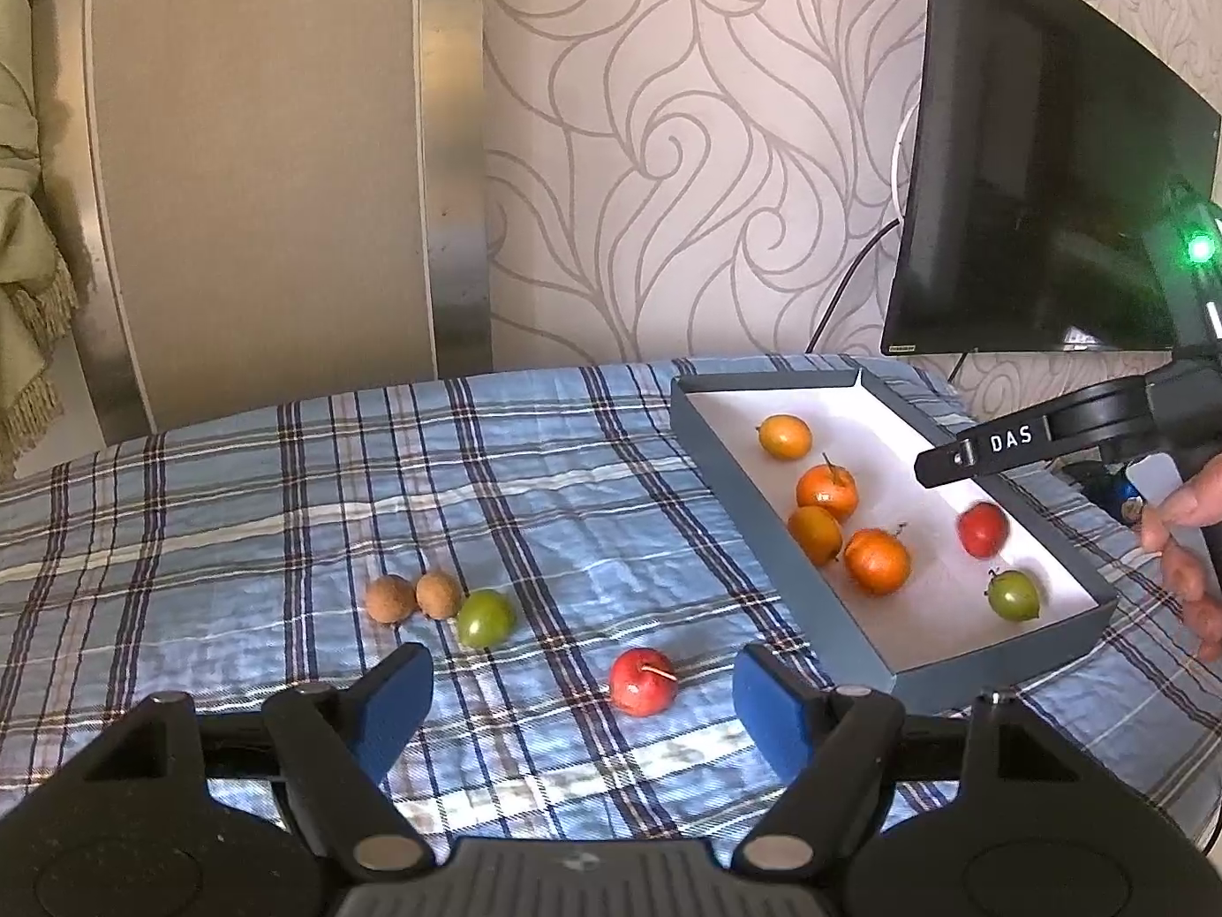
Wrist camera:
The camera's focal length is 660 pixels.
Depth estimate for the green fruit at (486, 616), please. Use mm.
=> 306 mm
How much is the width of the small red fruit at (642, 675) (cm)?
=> 3 cm
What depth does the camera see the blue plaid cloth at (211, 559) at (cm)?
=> 36 cm
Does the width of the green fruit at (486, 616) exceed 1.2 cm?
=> yes
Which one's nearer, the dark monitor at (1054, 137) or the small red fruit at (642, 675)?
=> the small red fruit
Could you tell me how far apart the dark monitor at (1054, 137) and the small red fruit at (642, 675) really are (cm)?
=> 85 cm
